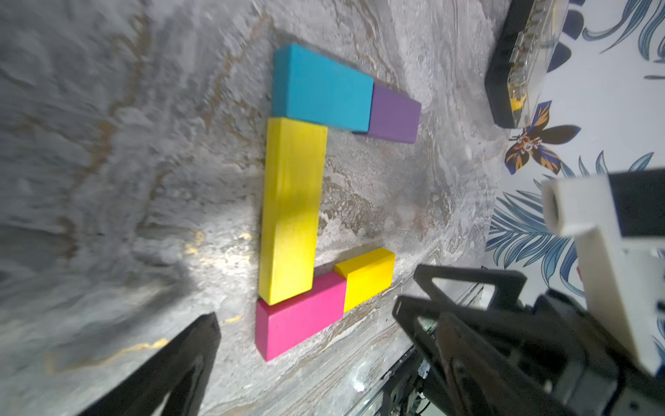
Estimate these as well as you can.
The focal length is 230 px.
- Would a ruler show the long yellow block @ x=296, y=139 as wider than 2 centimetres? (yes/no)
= yes
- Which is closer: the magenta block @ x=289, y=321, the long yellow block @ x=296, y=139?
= long yellow block
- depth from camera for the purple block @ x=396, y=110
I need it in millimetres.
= 158
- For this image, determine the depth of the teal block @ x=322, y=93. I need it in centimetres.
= 11.5
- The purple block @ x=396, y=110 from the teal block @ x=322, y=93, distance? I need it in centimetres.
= 6.6
